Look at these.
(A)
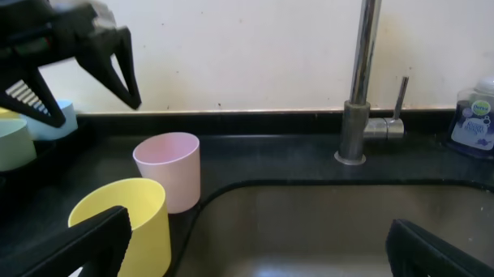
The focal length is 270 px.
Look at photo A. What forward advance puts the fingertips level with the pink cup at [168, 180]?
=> 16.8 cm
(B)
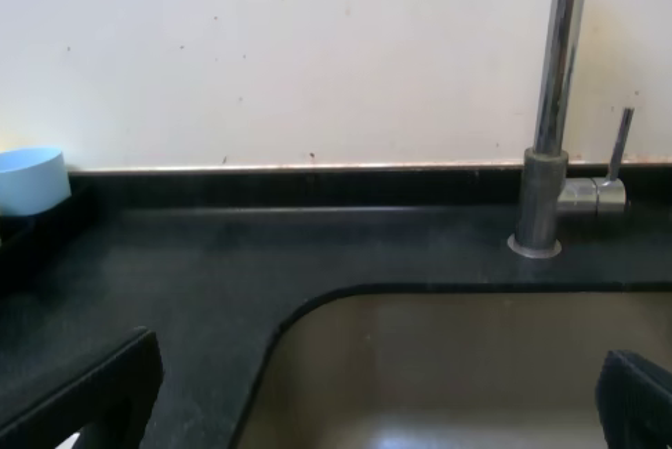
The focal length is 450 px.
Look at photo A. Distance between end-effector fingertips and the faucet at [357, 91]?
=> 33.4 cm
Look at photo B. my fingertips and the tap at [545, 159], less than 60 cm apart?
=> yes
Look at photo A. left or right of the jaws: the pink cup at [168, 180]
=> left
